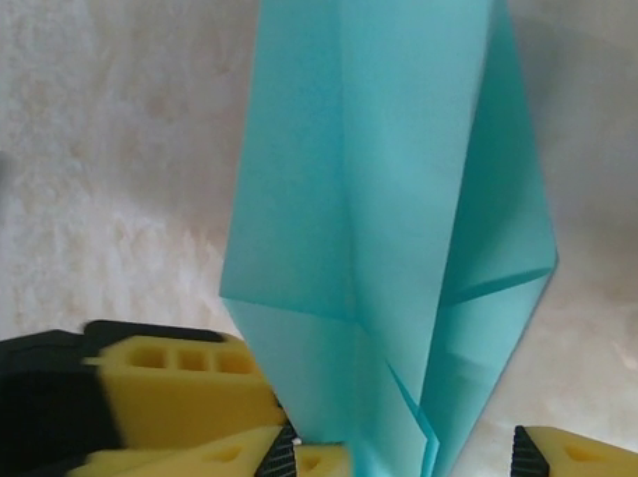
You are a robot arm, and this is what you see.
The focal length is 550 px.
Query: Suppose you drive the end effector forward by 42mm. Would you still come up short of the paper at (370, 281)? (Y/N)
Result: Y
